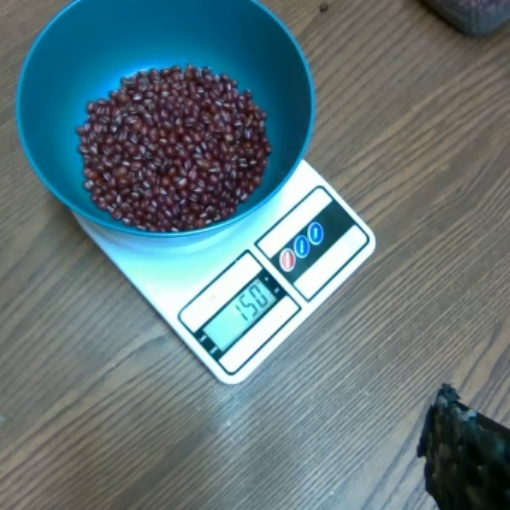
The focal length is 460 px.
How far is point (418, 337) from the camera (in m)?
0.329
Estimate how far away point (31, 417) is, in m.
0.303
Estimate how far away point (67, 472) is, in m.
0.295
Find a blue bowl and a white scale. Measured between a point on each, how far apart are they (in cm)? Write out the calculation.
Blue bowl: pixel (109, 37), depth ≈ 29.8 cm
White scale: pixel (234, 282), depth ≈ 31.2 cm
Gap across the image ≈ 18.0 cm
Depth gap = 31.2 − 29.8 = 1.4 cm
Straight-line distance = √(gap across the image² + depth gap²) = √(18.0² + 1.4²) = 18.1 cm
